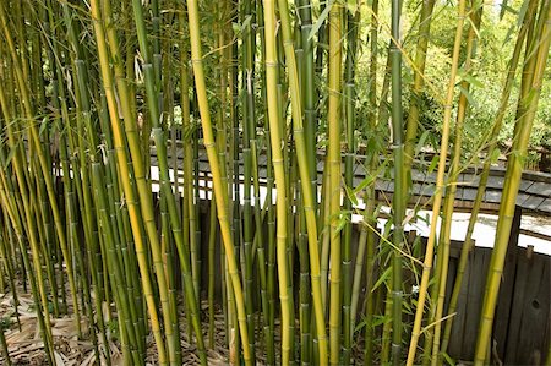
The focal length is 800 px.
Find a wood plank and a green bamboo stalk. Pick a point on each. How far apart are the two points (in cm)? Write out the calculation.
Wood plank: pixel (507, 287), depth ≈ 407.9 cm
Green bamboo stalk: pixel (454, 175), depth ≈ 284.7 cm
Offset across the image ≈ 77.6 cm
Depth offset = 407.9 - 284.7 = 123.2 cm
Total distance = √(offset across the image² + depth offset²) = √(77.6² + 123.2²) = 145.6 cm
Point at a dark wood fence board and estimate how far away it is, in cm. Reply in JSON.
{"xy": [461, 315], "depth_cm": 420.0}
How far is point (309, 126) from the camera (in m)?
2.941
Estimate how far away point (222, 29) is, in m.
3.496
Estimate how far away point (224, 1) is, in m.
3.493
